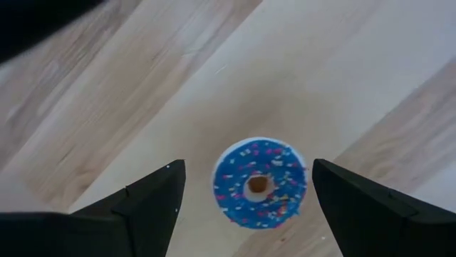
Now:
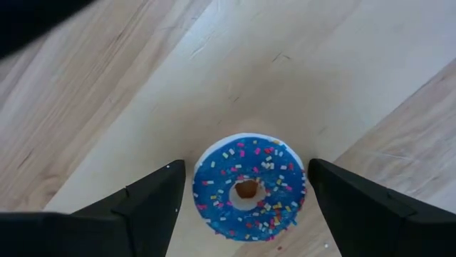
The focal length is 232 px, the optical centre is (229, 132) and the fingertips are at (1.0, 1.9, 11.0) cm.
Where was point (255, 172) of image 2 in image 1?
[267, 168]
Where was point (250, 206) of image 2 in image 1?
[260, 199]
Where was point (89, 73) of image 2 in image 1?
[128, 84]
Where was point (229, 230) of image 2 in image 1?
[243, 218]
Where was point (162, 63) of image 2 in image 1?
[190, 78]
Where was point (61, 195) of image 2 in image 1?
[93, 189]
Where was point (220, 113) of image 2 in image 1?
[236, 120]
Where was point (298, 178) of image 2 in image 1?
[300, 175]
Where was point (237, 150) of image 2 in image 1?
[252, 150]
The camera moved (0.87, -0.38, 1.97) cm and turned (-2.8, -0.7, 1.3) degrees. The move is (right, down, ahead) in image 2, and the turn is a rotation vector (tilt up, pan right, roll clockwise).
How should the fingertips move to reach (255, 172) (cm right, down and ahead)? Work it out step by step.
Same point in image 1: (267, 168)
Lens distortion: small
Without the rotation = (267, 168) rotated by (2.8, 0.7, -1.3) degrees = (270, 156)
Shift in y = 156 − 172 = -16 px
Pixels from centre = 156 − 132 = 24 px
Depth = (focal length × move down − pixels from centre × move ahead) ÷ shift = (232 × (-0.38) − 24 × 1.97) ÷ (-16) = (-88.16 − 47.28) ÷ (-16) = -135.44 ÷ (-16) = 8.5 cm
Right of the camera = (x − centre x) × depth ÷ focal length = (255 − 229) × 8.5 ÷ 232 = 1.0 cm
Down from the camera = (y − centre y) × depth ÷ focal length = (172 − 132) × 8.5 ÷ 232 = 1.5 cm
Offset = (right, down, depth) − fingertips = (1.0, 1.5, 8.5) − (1.0, 1.9, 11.0) = (0.0, -0.4, -2.5) cm
Between the fingers? maybe
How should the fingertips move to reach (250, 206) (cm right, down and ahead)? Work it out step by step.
Same point in image 1: (260, 199)
Lens distortion: small
Without the rotation = (260, 199) rotated by (2.8, 0.7, -1.3) degrees = (264, 186)
Shift in y = 186 − 206 = -20 px
Pixels from centre = 186 − 132 = 54 px
Depth = (focal length × move down − pixels from centre × move ahead) ÷ shift = (232 × (-0.38) − 54 × 1.97) ÷ (-20) = (-88.16 − 106.38) ÷ (-20) = -194.54 ÷ (-20) = 9.7 cm
Right of the camera = (x − centre x) × depth ÷ focal length = (250 − 229) × 9.7 ÷ 232 = 0.9 cm
Down from the camera = (y − centre y) × depth ÷ focal length = (206 − 132) × 9.7 ÷ 232 = 3.1 cm
Offset = (right, down, depth) − fingertips = (0.9, 3.1, 9.7) − (1.0, 1.9, 11.0) = (-0.1, 1.2, -1.3) cm
Between the fingers? yes
